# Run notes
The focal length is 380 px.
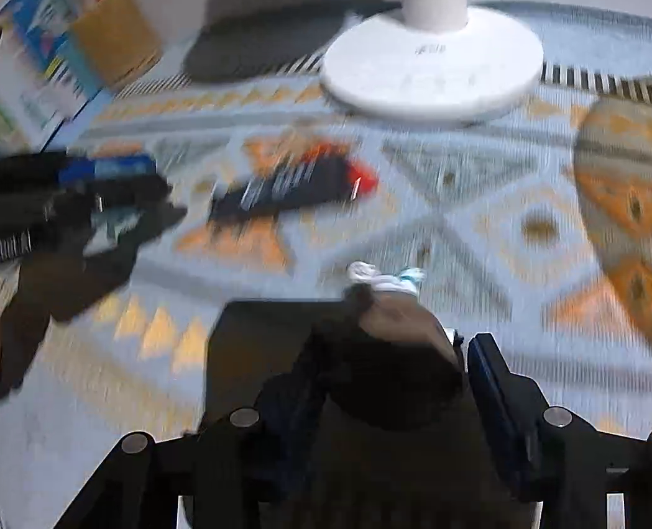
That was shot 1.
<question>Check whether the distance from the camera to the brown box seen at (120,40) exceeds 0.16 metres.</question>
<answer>yes</answer>
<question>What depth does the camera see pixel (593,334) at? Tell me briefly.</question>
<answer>The picture puts pixel (593,334) at a depth of 0.12 metres.</answer>
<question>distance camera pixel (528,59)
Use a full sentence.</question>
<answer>The estimated depth of pixel (528,59) from the camera is 0.19 metres.</answer>
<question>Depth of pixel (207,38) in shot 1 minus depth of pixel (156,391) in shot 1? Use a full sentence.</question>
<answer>The distance from the camera to pixel (207,38) in shot 1 minus the distance to pixel (156,391) in shot 1 comes out to 0.22 metres.</answer>
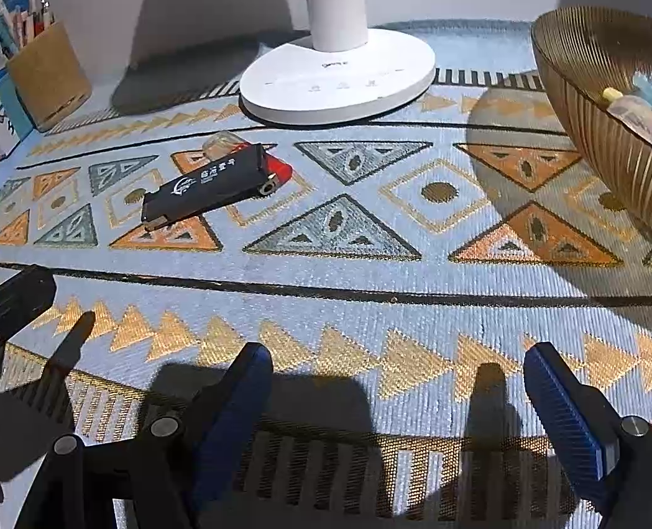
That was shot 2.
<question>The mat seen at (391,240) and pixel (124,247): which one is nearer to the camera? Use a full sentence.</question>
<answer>Of the mat seen at (391,240) and pixel (124,247), nearest the camera position is the mat seen at (391,240).</answer>
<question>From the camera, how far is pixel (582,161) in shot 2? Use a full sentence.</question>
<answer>The camera sees pixel (582,161) in shot 2 at a depth of 0.19 metres.</answer>
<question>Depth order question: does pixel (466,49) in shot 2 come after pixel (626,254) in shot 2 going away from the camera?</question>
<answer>yes</answer>
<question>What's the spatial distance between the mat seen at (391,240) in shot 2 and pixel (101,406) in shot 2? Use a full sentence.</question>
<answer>Going straight from the mat seen at (391,240) in shot 2 to pixel (101,406) in shot 2 covers 0.16 metres.</answer>
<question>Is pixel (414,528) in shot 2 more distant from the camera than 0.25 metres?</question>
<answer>no</answer>
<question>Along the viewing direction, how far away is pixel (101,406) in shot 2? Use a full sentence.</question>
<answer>The z-distance from the camera to pixel (101,406) in shot 2 is 0.15 metres.</answer>
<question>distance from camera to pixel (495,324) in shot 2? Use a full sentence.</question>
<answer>Measured from the camera, pixel (495,324) in shot 2 is 0.14 metres away.</answer>
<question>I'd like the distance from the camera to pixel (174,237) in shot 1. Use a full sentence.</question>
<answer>Along the camera's viewing axis, pixel (174,237) in shot 1 is 0.22 metres out.</answer>
